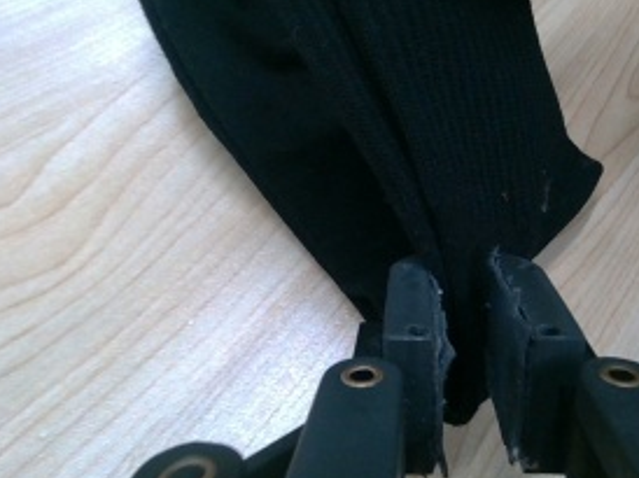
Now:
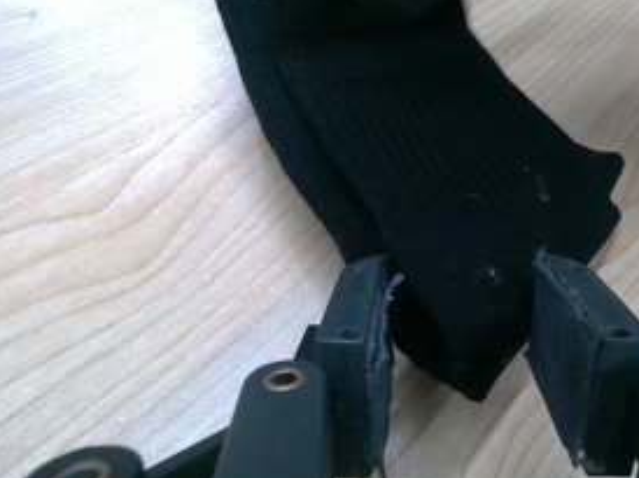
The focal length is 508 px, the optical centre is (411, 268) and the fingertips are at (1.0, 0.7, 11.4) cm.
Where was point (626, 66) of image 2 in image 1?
[579, 25]
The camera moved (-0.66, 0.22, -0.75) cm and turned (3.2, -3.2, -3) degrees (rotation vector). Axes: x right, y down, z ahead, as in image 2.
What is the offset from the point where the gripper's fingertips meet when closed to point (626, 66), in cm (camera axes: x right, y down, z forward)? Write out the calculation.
Match in image 1: (579, 25)
Lens distortion: small
Without the rotation = (579, 25) rotated by (-3.2, 3.2, 3) degrees = (618, 64)
Shift in x = 618 - 626 = -8 px, too small to triangulate
Depth by eye: about 22.4 cm
Right of the camera: about 9.6 cm
Down from the camera: about -9.0 cm
From the fingertips = (right, down, depth) - fingertips = (9.6, -9.0, 22.4) - (1.0, 0.7, 11.4) = (8.6, -9.7, 11.0) cm
Between the fingers? no
